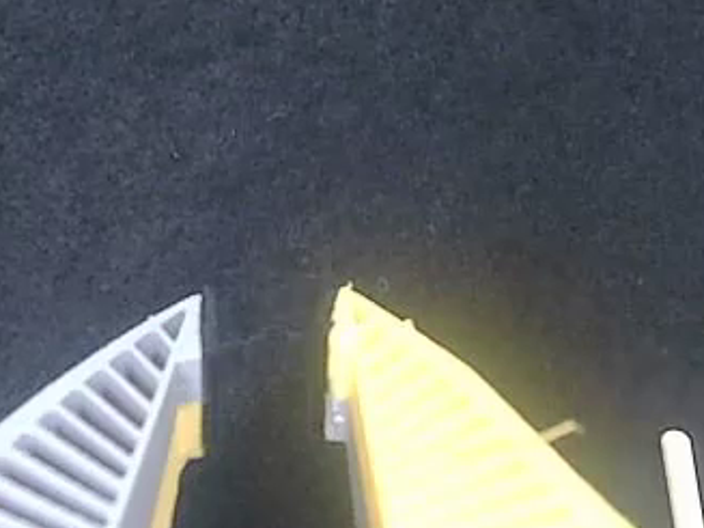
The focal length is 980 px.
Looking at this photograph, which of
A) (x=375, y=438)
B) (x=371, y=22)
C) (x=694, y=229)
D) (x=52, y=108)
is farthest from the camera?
(x=694, y=229)

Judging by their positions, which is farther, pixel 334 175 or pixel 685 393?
pixel 685 393

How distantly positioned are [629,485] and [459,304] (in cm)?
5.1

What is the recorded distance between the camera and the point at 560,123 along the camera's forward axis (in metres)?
0.203

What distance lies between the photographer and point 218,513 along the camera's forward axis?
0.564 ft

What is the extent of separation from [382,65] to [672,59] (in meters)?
0.070

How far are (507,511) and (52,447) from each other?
48 mm

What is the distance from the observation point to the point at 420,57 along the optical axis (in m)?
0.192

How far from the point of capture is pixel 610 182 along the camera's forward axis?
0.206 m

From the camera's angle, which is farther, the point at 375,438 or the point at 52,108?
the point at 52,108

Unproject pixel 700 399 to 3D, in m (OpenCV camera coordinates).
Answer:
(0.072, 0.028, 0.210)

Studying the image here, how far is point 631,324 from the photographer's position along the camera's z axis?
8.08 inches

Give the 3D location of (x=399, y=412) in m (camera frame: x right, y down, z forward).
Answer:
(0.005, 0.016, 0.110)

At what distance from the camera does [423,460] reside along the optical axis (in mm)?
101

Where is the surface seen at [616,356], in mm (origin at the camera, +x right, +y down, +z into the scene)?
(54, 19, 203)

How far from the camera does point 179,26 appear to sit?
175 mm

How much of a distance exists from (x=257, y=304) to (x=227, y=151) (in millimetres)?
28

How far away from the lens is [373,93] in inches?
7.40

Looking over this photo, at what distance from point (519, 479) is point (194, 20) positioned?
0.368 feet

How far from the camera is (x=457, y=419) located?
0.355 ft

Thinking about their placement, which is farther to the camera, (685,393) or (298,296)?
(685,393)

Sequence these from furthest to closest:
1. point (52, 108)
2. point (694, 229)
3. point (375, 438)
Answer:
point (694, 229), point (52, 108), point (375, 438)

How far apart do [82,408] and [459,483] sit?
4.5 cm
